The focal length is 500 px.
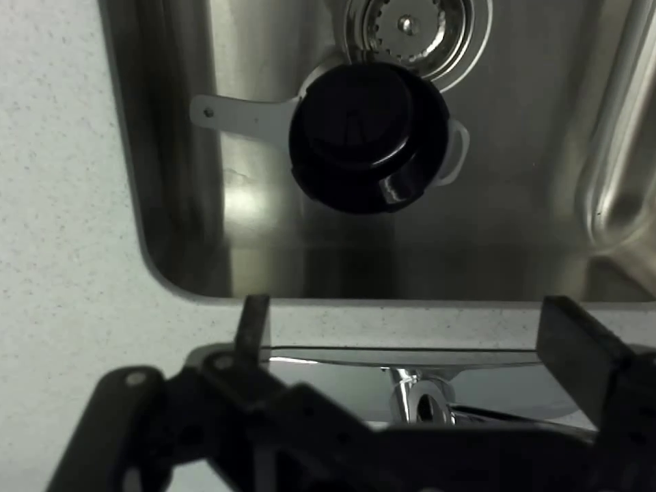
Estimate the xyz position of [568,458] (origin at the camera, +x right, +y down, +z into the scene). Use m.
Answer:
(0.042, 0.037, 0.090)

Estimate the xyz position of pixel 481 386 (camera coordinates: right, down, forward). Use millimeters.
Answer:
(110, 101, 365)

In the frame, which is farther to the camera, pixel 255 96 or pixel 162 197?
pixel 255 96

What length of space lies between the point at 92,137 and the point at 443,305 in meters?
0.247

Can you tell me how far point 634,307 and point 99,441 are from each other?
0.363 meters

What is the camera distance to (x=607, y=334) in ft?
0.437

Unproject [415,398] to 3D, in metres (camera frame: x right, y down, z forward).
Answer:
(0.058, 0.103, 0.341)

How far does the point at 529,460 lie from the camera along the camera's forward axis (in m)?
0.089

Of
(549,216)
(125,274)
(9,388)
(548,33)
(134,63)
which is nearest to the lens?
(134,63)

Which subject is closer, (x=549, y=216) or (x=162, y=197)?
(x=162, y=197)

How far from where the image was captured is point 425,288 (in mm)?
419

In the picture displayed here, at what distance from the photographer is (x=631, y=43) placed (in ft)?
1.310

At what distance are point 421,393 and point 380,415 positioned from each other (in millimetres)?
47

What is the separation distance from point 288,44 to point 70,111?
0.198 m

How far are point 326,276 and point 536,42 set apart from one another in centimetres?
25.3

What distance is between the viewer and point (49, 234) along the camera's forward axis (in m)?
0.308

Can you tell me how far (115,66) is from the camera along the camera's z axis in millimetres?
267

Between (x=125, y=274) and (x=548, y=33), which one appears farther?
(x=548, y=33)

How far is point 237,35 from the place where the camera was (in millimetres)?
401

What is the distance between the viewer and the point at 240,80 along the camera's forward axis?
1.366ft

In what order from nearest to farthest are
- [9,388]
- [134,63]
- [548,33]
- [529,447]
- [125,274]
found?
[529,447] < [134,63] < [125,274] < [9,388] < [548,33]

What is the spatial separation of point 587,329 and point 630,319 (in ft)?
0.846

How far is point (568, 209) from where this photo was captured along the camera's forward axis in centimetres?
46.3
